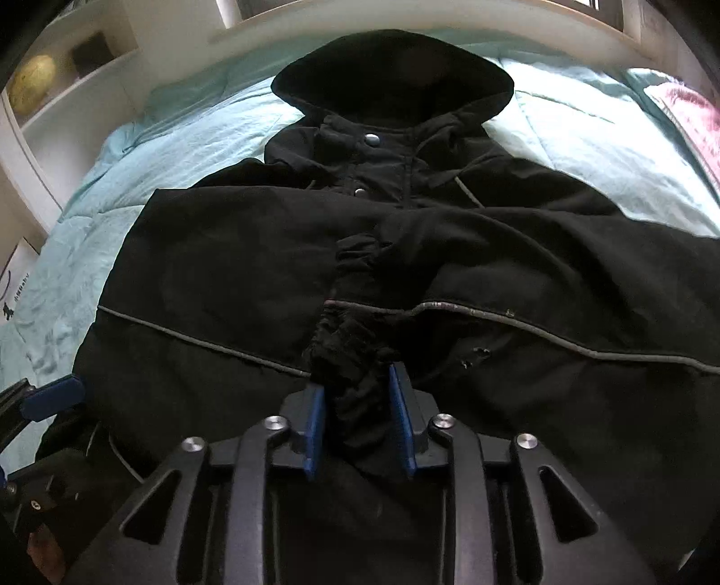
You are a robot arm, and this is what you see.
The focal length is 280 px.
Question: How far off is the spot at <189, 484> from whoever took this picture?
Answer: 4.9 centimeters

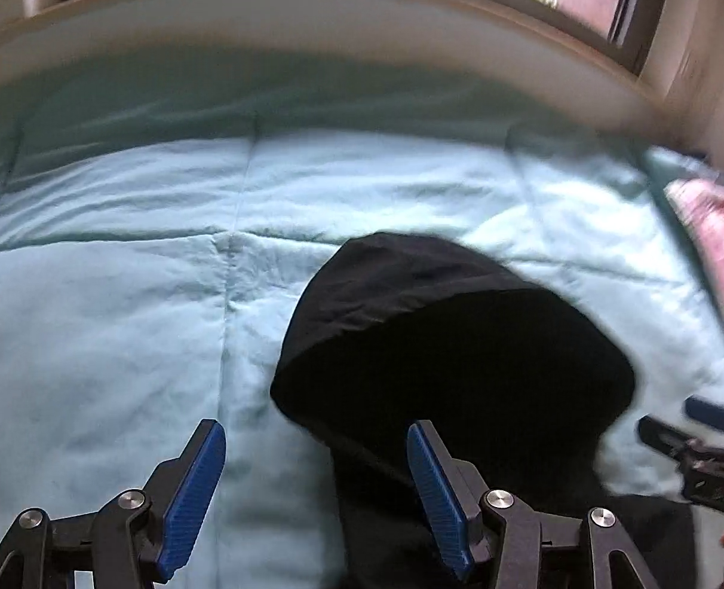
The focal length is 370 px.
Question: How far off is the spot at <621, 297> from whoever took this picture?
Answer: 41.6 centimeters

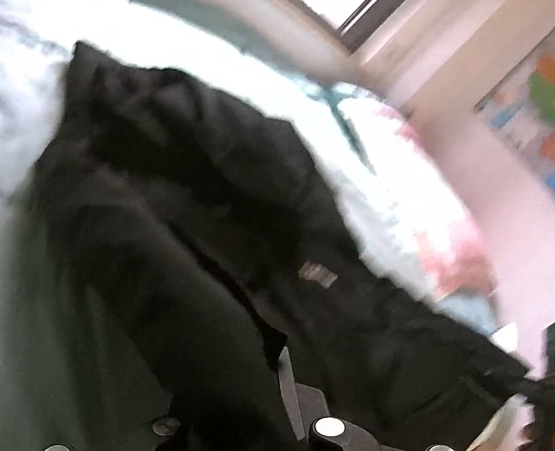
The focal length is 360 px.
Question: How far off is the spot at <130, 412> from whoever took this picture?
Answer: 16.4 centimeters

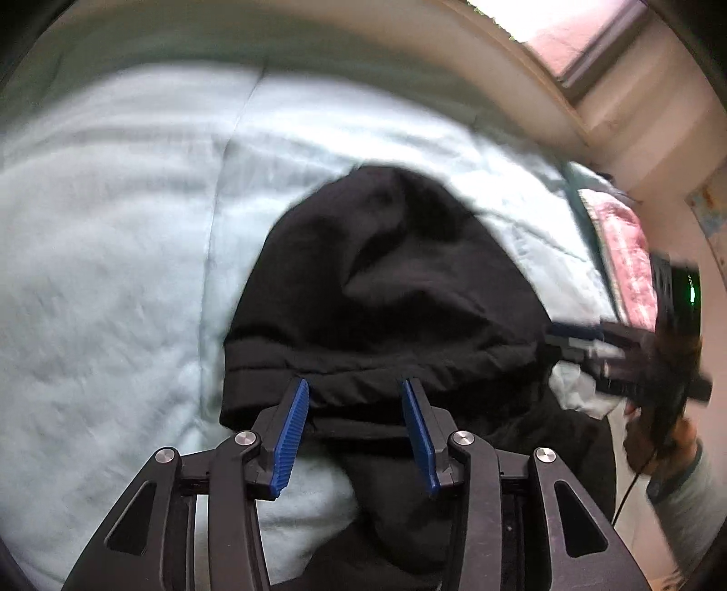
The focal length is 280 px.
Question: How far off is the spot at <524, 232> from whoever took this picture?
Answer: 36.1 centimeters

